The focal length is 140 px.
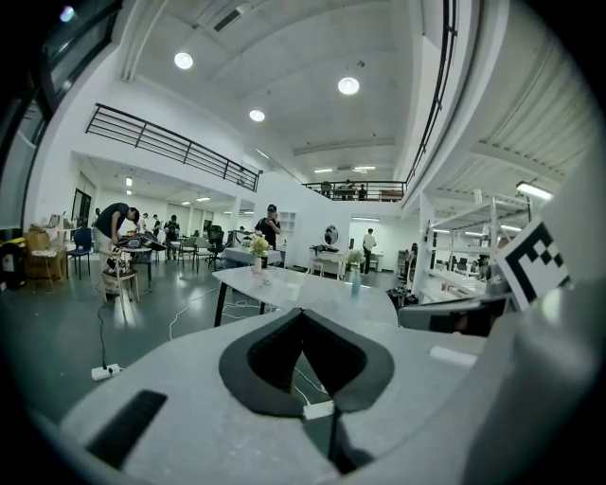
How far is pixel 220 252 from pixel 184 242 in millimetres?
1090

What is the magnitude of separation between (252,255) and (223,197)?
4204mm

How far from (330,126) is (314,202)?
3.816m

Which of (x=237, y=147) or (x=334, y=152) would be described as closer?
(x=237, y=147)

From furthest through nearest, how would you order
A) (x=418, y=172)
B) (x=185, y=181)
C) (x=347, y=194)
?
(x=347, y=194), (x=185, y=181), (x=418, y=172)

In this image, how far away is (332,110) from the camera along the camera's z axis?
4.326m

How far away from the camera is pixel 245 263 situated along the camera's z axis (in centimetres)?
215.2

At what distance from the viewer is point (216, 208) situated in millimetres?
5567

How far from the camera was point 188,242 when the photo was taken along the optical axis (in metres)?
2.984

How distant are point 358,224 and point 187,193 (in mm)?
7098

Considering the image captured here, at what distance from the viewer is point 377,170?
7.653m

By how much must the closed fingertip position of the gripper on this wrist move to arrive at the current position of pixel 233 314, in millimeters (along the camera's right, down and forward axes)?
(-918, 942, 1515)

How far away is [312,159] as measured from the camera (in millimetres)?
8020

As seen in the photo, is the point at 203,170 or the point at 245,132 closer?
the point at 203,170

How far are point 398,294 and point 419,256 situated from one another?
91.2 centimetres

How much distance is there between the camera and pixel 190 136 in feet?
10.752

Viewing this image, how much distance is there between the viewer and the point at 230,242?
4.325m

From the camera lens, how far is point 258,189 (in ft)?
18.777

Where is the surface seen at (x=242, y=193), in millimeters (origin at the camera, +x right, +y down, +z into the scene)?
(-2393, -1776, 5277)

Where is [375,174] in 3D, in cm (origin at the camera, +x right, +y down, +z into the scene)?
(434.6, -386.5, 771.8)

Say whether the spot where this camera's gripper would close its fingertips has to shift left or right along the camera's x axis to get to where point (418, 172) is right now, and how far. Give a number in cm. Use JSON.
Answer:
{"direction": "right", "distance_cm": 250.3}

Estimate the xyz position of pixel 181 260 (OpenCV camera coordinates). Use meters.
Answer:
(-3.631, 0.668, 3.479)

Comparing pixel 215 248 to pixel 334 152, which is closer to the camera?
pixel 215 248

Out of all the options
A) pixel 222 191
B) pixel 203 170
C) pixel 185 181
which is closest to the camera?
pixel 185 181

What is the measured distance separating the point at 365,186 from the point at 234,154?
558.7 cm

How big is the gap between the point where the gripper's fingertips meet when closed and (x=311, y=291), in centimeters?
80.1

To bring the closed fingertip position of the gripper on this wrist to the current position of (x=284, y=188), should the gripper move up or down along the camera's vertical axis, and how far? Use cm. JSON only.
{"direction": "up", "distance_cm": 192.6}
